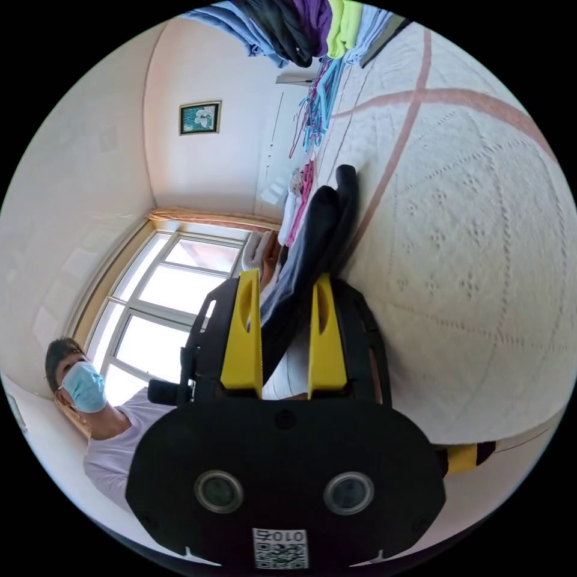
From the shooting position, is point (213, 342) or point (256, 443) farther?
point (213, 342)

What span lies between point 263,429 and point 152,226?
10.582 ft

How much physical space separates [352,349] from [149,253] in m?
2.896

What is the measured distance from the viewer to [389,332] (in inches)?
3.08

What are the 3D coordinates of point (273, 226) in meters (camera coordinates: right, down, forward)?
(-0.205, -0.895, 2.096)

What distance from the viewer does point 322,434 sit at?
0.134 ft

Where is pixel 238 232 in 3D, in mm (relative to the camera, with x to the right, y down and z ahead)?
(-721, -891, 2252)

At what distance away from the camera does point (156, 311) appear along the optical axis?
1.515 m

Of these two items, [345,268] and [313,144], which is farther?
[313,144]

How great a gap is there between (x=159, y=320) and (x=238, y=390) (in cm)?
200.8

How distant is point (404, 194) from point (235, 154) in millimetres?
2299

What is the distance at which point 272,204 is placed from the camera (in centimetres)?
210.4

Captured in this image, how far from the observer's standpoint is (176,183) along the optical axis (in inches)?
69.23

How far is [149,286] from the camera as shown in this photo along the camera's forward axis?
5.432 feet

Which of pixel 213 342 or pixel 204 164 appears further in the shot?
pixel 204 164

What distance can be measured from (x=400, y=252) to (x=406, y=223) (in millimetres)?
15

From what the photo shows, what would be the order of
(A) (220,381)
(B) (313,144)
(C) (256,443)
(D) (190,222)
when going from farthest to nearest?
(D) (190,222) → (B) (313,144) → (A) (220,381) → (C) (256,443)

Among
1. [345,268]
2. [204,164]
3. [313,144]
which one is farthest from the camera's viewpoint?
[204,164]

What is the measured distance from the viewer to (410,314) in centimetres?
6.5

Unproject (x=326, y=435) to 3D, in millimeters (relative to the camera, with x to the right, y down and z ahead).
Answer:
(11, 43, 41)

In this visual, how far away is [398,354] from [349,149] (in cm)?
22.0

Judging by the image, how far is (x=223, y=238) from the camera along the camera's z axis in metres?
2.335

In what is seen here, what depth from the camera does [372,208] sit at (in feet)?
0.324
